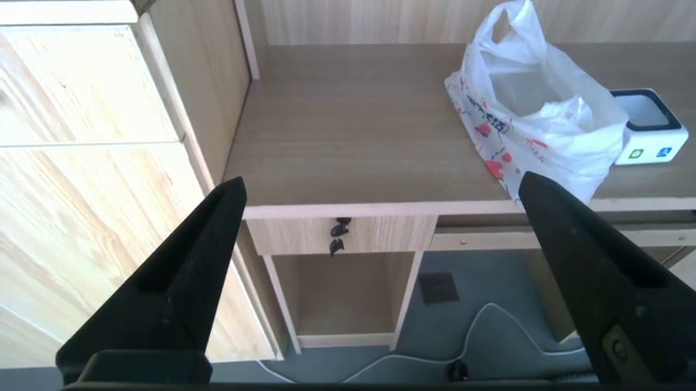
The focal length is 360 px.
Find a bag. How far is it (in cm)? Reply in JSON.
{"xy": [545, 120], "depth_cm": 42.7}
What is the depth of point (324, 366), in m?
1.024
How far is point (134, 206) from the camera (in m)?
0.488
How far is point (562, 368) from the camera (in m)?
1.017
